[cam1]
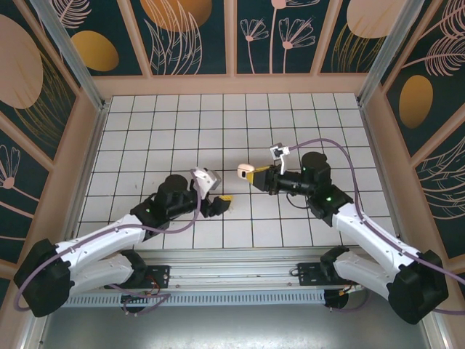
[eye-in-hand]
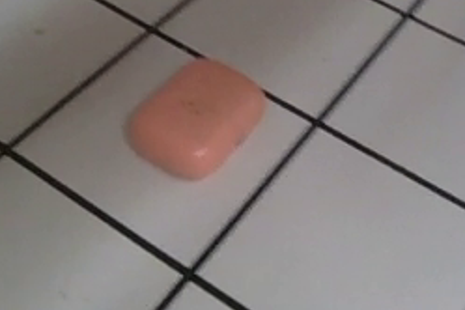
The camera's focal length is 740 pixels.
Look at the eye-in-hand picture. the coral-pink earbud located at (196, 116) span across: 57 millimetres
